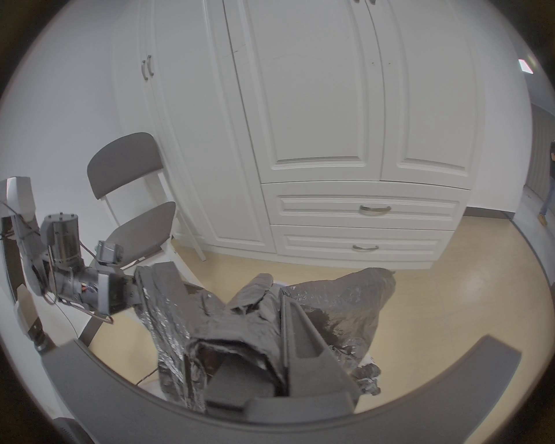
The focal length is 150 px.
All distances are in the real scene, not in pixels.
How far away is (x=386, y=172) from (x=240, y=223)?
60.5cm

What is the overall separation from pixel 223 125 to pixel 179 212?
49.5 centimetres

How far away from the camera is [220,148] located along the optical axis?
481 millimetres

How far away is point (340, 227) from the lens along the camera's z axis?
0.546 meters

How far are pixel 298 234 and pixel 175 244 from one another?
1.026 m

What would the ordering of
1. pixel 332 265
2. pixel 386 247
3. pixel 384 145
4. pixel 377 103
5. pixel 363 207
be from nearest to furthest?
pixel 377 103 < pixel 384 145 < pixel 363 207 < pixel 386 247 < pixel 332 265

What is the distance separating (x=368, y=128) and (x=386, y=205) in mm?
256

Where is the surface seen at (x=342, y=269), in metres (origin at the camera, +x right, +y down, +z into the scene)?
(0.324, 0.231, 0.680)

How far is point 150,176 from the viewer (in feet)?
2.207

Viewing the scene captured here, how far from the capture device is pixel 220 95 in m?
0.366

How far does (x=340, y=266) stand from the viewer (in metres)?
0.680

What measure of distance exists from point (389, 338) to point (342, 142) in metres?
0.693

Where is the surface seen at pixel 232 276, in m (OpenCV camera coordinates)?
(-0.242, 0.290, 0.761)

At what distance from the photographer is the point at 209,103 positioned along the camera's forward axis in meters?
0.387

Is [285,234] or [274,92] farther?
[285,234]

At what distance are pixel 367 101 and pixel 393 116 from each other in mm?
81

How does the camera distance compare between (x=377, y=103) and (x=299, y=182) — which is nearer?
(x=377, y=103)

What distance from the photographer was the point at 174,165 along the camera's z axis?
0.578m

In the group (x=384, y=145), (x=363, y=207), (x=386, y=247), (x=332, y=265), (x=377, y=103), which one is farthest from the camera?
(x=332, y=265)

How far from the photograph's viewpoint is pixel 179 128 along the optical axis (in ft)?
1.522

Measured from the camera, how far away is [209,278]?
30.02 inches

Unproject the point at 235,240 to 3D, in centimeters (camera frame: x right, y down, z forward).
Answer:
(-22.1, 9.6, 77.4)

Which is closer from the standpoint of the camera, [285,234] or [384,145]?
[384,145]
